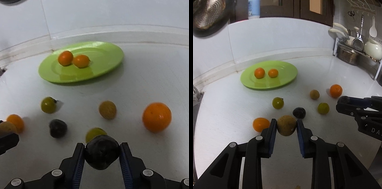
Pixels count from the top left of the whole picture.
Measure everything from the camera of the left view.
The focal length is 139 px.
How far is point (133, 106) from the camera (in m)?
0.224
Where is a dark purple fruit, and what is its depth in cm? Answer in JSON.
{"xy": [102, 155], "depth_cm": 10.4}
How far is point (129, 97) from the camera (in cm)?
23.9
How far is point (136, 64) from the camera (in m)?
0.320
